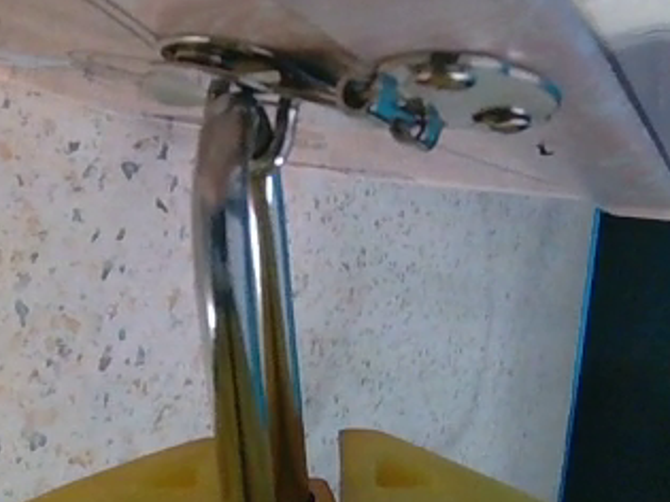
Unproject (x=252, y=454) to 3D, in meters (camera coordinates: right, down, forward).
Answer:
(-0.007, 0.016, 0.067)

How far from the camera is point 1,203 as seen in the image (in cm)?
12.1

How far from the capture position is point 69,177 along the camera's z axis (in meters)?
0.133

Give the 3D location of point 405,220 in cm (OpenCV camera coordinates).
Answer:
(2.2, -1.0, 27.0)

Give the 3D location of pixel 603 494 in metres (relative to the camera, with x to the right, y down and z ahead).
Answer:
(0.195, 0.177, 0.639)

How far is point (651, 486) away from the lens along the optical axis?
2.051 feet

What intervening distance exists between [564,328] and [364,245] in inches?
12.81

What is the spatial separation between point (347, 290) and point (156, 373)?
8.4 centimetres

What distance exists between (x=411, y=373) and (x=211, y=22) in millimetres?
243

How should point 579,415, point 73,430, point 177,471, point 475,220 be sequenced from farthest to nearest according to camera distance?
point 579,415 → point 475,220 → point 73,430 → point 177,471

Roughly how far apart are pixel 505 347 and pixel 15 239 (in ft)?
1.030

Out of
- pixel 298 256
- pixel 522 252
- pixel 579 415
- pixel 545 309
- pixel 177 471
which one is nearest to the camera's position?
pixel 177 471

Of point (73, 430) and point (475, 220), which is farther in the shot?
point (475, 220)

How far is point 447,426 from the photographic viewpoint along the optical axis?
337 mm

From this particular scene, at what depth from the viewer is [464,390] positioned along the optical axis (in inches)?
13.86

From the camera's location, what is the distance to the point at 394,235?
26.2 cm

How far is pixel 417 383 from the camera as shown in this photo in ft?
0.982

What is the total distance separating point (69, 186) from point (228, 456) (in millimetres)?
80

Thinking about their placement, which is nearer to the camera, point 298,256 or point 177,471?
point 177,471

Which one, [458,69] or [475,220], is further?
[475,220]

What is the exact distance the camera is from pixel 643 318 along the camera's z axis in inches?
25.24

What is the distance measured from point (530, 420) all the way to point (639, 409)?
20.0 cm

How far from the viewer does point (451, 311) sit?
12.80 inches
